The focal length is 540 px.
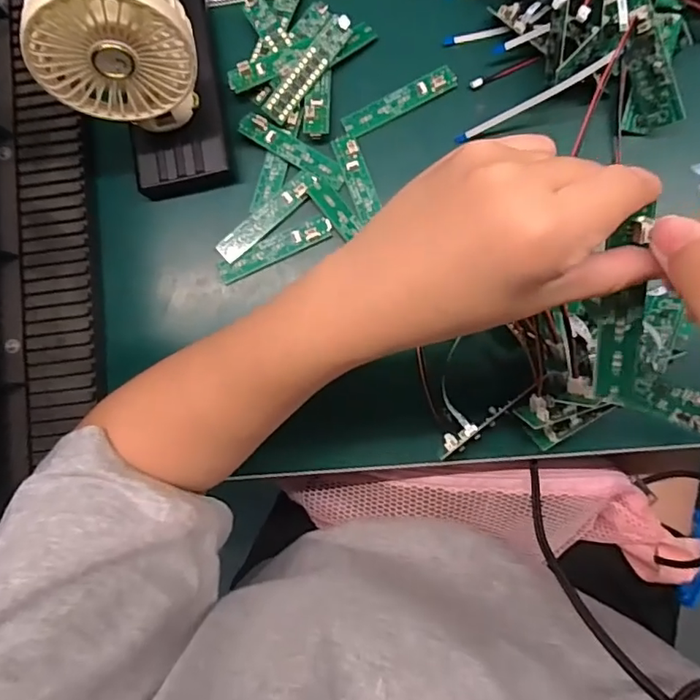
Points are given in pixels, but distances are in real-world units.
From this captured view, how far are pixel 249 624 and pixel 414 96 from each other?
1.105 ft

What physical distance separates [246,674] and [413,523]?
0.20m

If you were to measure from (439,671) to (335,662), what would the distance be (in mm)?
47

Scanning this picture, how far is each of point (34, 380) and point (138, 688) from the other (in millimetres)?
225

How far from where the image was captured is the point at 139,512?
0.832 ft

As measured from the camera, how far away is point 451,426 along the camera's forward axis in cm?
35.2

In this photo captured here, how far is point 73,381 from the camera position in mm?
353

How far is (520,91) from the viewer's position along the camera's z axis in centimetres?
36.1

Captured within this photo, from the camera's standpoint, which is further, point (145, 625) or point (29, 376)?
point (29, 376)

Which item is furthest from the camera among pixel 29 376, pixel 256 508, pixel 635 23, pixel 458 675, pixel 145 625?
pixel 256 508

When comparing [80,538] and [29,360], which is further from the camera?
[29,360]

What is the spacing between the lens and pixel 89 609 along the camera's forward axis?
0.690 ft

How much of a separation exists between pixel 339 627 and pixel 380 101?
0.32 metres

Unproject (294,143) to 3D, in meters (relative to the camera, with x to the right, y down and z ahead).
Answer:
(-0.039, -0.147, 0.370)

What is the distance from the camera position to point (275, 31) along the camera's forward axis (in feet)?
1.21

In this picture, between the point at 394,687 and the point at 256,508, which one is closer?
the point at 394,687

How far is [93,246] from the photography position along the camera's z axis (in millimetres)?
369

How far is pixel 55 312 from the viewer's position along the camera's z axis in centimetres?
35.8

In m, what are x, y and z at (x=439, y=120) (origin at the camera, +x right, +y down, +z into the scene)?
(0.063, -0.162, 0.369)

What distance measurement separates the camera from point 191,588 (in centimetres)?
26.3

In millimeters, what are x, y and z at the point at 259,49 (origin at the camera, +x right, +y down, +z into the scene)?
(-65, -217, 371)

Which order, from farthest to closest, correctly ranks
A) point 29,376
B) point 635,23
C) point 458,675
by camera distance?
point 29,376 > point 635,23 > point 458,675
